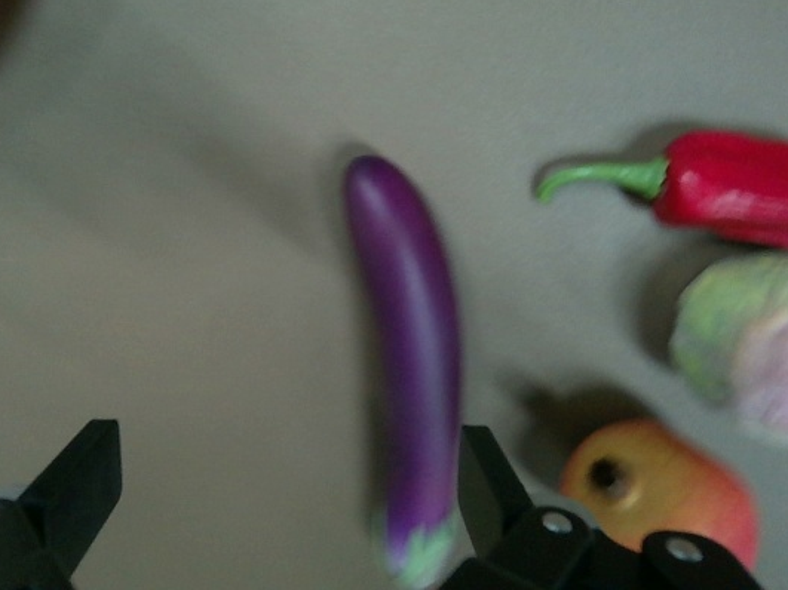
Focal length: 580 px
Input: Sweeping a sheet leftward across the whole view, which ends up covered first: the purple eggplant or the red chili pepper seen at column 726, row 183?
Output: the red chili pepper
Input: When the red chili pepper seen at column 726, row 183 is pulled away from the purple eggplant, which side of the red chili pepper seen at column 726, row 183 goes last, left or right?
Output: left
